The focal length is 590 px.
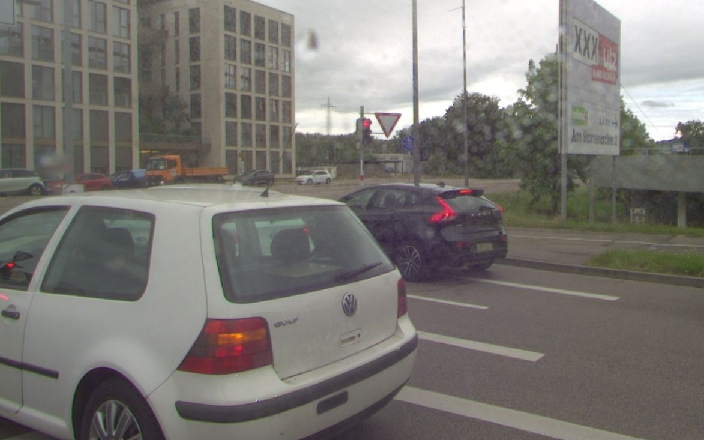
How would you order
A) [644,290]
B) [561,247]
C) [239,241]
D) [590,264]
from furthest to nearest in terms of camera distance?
[561,247] > [590,264] > [644,290] > [239,241]

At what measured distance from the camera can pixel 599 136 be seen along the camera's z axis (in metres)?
16.4

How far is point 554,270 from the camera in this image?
31.8 feet

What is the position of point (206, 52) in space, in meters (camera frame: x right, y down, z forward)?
(-18.27, -20.53, 75.89)

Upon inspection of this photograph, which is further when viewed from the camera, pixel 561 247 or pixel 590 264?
pixel 561 247

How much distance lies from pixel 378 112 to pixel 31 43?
50.0 m

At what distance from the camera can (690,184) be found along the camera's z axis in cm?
2021

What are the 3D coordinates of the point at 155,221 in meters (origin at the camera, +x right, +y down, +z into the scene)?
(-0.92, 0.00, 2.91)

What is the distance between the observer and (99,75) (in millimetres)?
61618

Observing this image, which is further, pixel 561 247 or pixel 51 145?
pixel 51 145

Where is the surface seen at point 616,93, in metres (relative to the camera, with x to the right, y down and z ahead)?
(8.31, -3.82, 17.62)

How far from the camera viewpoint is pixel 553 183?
1189 inches

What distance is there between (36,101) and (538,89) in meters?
47.4

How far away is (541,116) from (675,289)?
2257 cm

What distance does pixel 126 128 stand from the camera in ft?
212

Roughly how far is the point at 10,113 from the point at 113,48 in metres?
12.1

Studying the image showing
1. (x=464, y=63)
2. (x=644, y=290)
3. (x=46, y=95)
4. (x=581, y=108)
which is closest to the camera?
(x=644, y=290)

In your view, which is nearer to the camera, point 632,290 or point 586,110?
point 632,290

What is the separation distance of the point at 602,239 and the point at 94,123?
59.2 meters

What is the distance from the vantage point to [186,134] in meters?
75.3

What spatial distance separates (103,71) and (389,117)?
173 ft

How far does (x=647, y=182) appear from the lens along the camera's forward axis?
21.7 m

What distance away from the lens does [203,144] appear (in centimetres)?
7530
